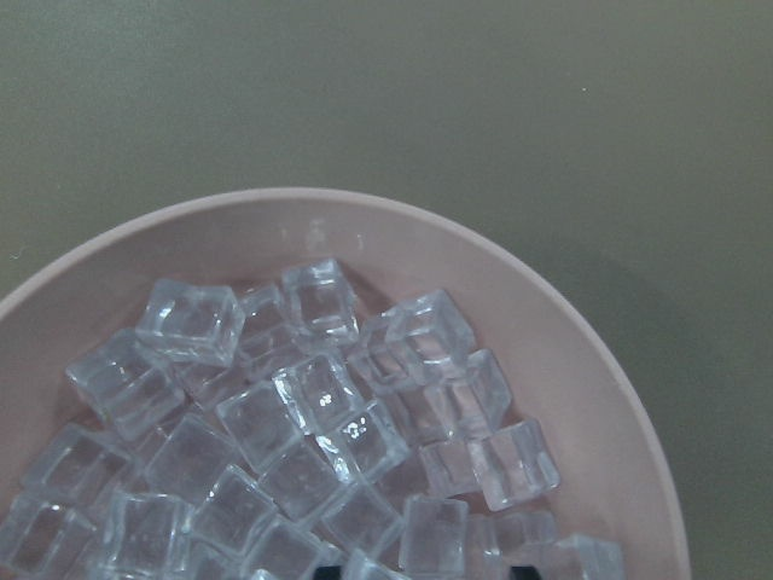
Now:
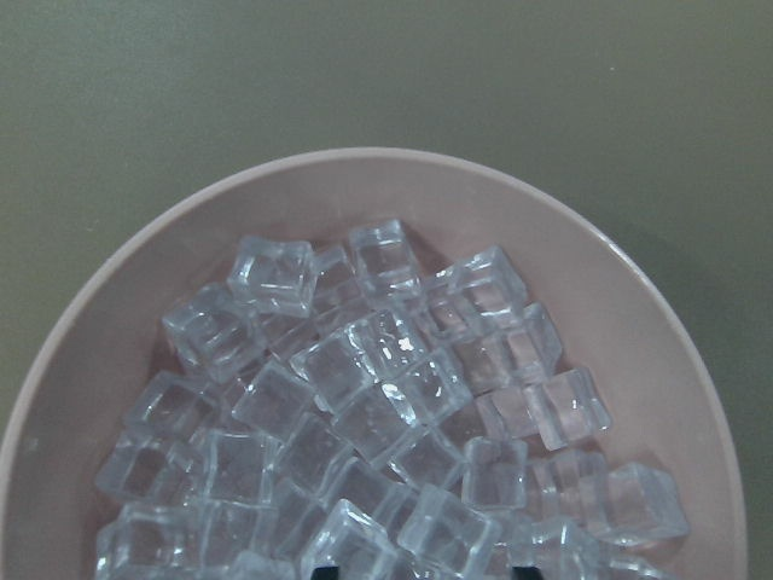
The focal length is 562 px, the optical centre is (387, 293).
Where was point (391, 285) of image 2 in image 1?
[327, 330]
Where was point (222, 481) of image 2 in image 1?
[131, 547]
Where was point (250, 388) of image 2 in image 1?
[167, 441]
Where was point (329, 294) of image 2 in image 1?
[261, 336]
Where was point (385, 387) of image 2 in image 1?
[320, 439]
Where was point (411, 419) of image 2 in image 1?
[344, 475]
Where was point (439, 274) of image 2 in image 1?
[383, 314]
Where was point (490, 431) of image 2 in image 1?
[434, 485]
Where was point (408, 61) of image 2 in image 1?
[369, 78]
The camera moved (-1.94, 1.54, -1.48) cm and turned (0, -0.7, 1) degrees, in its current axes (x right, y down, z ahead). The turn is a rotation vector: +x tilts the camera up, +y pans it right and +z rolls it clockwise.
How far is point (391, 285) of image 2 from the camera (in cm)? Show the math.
Match in image 1: (327, 330)
Lens distortion: small
With the camera's turn undone = (327, 330) rotated by (0, 0.7, -1) degrees = (335, 331)
Disparity in x = 335 - 391 = -56 px
Pixels from centre = 335 - 387 = -52 px
Depth = (focal length * move right - pixels from centre * move ahead) / disparity = (562 * (-1.94) - (-52) * (-1.48)) / (-56) = (-1090.28 - 76.96) / (-56) = -1167.24 / (-56) = 20.8 cm
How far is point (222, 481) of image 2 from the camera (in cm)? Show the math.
Match in image 1: (131, 547)
Lens distortion: small
With the camera's turn undone = (131, 547) rotated by (0, 0.7, -1) degrees = (144, 550)
Disparity in x = 144 - 222 = -78 px
Pixels from centre = 144 - 387 = -243 px
Depth = (focal length * move right - pixels from centre * move ahead) / disparity = (562 * (-1.94) - (-243) * (-1.48)) / (-78) = (-1090.28 - 359.64) / (-78) = -1449.92 / (-78) = 18.6 cm
